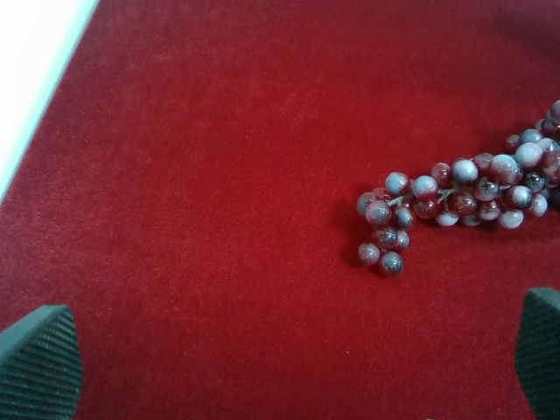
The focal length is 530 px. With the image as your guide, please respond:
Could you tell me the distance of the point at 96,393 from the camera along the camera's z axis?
34.6 cm

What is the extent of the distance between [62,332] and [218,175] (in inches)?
13.32

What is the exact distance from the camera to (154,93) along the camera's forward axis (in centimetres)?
49.7

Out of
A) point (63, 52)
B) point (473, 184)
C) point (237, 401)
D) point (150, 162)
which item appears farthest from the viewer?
point (63, 52)

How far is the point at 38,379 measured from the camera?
102 millimetres

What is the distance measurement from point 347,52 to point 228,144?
0.540ft

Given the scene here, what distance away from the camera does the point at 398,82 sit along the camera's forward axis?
512 millimetres

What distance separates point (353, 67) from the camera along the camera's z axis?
52.2 centimetres

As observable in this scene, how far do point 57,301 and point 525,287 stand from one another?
0.337 meters

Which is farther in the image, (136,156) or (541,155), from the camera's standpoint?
(136,156)

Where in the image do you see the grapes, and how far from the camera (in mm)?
[464, 202], 395 mm

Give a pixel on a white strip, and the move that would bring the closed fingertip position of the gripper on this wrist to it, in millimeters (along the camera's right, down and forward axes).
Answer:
(35, 71), offset (-230, -156, 373)

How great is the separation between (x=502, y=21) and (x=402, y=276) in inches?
13.01

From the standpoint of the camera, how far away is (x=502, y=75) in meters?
0.519

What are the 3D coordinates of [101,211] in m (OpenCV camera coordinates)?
(-0.143, 0.000, 0.423)

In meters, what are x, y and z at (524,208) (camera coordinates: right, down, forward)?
(0.176, -0.002, 0.393)

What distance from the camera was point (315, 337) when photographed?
14.54 inches

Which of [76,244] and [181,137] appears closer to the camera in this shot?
[76,244]

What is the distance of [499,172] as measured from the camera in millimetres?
382
